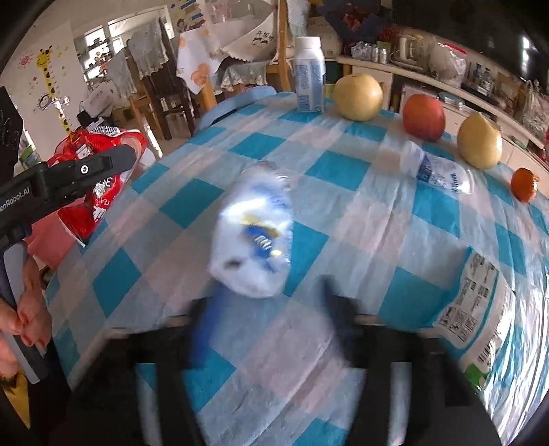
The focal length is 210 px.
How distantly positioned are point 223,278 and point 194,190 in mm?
138

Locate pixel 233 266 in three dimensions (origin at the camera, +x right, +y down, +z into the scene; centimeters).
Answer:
(-2.2, 2.0, 10.7)

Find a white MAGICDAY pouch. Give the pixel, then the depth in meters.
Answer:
(254, 236), 0.112 meters

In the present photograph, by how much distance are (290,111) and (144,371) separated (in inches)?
15.56

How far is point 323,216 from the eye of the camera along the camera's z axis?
170mm

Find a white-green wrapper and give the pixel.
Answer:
(477, 308)

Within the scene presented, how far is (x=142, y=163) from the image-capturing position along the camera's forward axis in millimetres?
282

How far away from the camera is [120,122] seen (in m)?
2.35

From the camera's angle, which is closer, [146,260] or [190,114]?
[146,260]

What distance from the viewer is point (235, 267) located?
0.349 feet

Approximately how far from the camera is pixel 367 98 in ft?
0.79

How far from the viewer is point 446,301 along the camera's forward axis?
4.25 inches

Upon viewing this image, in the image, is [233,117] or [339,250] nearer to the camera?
[339,250]

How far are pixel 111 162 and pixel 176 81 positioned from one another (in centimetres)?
133.2

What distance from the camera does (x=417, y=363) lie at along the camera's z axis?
4.8 centimetres

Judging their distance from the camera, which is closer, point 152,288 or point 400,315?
point 400,315

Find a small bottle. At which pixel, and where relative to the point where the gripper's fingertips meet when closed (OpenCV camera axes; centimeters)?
(435, 171), offset (16.2, -9.4, 3.6)

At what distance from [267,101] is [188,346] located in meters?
0.43

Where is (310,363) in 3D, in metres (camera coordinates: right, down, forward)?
(0.020, 0.079, 0.103)

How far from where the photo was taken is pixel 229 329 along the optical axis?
0.12 m
